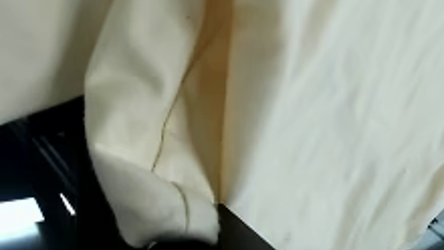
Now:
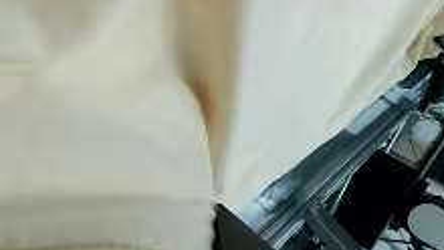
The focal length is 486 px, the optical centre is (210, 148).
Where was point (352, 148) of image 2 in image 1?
out of view
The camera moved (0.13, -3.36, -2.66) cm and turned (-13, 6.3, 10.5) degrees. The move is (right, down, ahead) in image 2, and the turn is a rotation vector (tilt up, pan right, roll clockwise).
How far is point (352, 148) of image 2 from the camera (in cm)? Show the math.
In image 1: out of view, so can't triangulate
Estimated depth: about 66.1 cm
